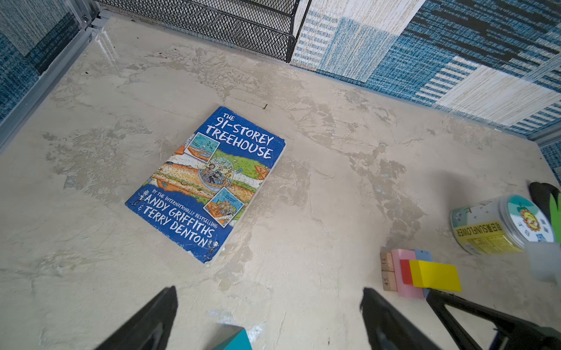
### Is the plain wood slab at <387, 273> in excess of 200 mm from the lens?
Yes.

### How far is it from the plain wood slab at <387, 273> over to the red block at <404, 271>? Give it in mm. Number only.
24

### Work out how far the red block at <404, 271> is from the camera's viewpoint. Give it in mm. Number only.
273

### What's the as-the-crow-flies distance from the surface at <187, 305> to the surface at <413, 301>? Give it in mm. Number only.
324

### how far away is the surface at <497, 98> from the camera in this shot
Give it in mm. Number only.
503

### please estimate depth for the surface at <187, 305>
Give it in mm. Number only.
235

